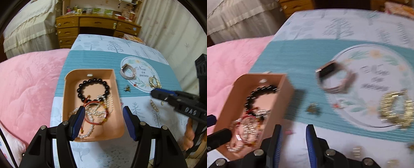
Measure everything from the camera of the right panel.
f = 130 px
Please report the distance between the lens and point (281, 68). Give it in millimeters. 306 millimeters
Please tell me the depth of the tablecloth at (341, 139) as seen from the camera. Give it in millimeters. 182 millimeters
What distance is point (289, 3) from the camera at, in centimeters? 102.4 centimeters
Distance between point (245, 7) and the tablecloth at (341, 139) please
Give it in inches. 56.9 inches
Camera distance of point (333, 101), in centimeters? 22.3 centimeters
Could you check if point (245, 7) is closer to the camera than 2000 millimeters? yes
